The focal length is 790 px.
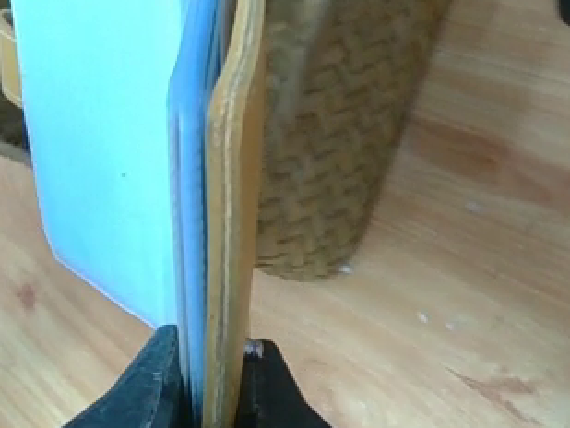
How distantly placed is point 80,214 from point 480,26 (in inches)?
6.06

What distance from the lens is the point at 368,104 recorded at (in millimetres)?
264

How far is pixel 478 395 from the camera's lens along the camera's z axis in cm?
25.0

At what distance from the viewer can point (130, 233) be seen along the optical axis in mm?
188

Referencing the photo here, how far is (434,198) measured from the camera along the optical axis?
0.900ft

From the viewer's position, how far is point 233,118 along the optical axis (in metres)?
0.09

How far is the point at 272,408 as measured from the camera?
0.339 ft

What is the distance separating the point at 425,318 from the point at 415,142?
0.203 feet

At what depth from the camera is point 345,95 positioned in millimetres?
255

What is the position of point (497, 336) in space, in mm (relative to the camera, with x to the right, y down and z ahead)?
(67, 39, 251)

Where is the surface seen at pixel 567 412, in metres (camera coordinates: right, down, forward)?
(0.083, 0.058, 0.233)

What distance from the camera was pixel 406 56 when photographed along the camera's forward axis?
0.890 feet

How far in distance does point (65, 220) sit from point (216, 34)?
12.2 centimetres

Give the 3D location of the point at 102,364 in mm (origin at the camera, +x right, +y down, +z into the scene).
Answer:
(-86, 70, 364)

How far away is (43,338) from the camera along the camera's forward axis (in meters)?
0.40
